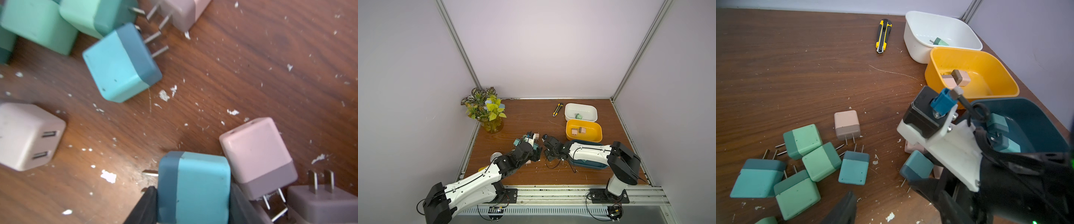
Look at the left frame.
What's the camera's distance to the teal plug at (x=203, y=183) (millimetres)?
Approximately 90 millimetres.
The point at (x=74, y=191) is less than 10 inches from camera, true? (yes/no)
Yes
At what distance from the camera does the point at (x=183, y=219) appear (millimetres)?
I'd estimate 88 millimetres.
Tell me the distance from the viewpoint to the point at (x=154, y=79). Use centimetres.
It's about 12.3 centimetres away.
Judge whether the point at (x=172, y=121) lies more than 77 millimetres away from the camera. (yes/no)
Yes
